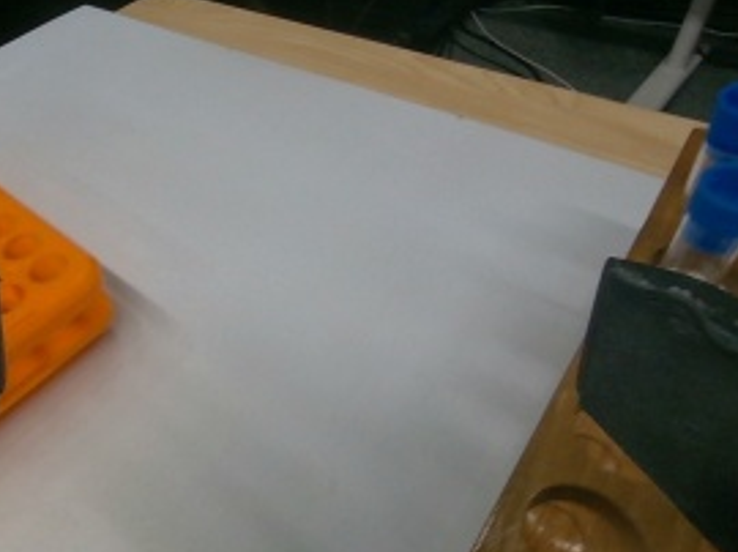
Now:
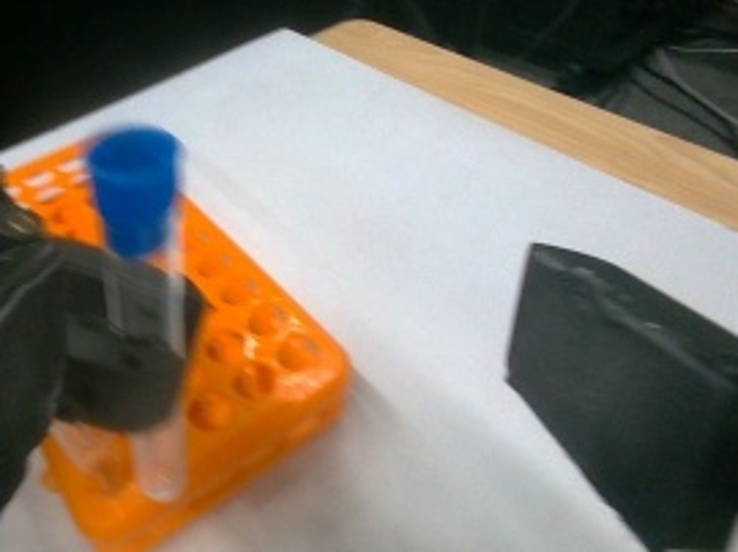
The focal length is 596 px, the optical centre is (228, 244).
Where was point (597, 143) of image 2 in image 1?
[365, 69]
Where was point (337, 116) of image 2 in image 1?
[129, 74]
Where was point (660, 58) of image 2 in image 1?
[475, 20]
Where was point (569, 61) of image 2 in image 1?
[396, 29]
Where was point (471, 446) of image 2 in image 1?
[236, 332]
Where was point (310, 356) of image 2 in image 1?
[59, 268]
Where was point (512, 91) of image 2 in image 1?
[295, 36]
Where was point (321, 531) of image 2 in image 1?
[95, 433]
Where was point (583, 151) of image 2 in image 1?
[354, 77]
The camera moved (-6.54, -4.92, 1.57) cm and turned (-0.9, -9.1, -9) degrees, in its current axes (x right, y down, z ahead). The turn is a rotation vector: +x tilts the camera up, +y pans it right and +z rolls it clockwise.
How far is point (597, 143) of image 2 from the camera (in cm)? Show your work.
Match in image 1: (365, 69)
Lens distortion: small
With the camera's turn undone = (365, 69) rotated by (0.9, 9.1, 9) degrees = (499, 82)
Disparity in x = 499 - 597 = -98 px
Pixels from centre = 499 - 228 = 271 px
Depth = (focal length · move right - pixels from centre · move ahead) / disparity = (596 · (-6.54) - 271 · 1.57) / (-98) = (-3897.84 - 425.47) / (-98) = -4323.31 / (-98) = 44.1 cm
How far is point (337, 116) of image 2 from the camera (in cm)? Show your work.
Match in image 1: (129, 74)
Lens distortion: small
With the camera's turn undone = (129, 74) rotated by (0.9, 9.1, 9) degrees = (252, 60)
Disparity in x = 252 - 337 = -85 px
Pixels from centre = 252 - 228 = 24 px
Depth = (focal length · move right - pixels from centre · move ahead) / disparity = (596 · (-6.54) - 24 · 1.57) / (-85) = (-3897.84 - 37.68) / (-85) = -3935.52 / (-85) = 46.3 cm
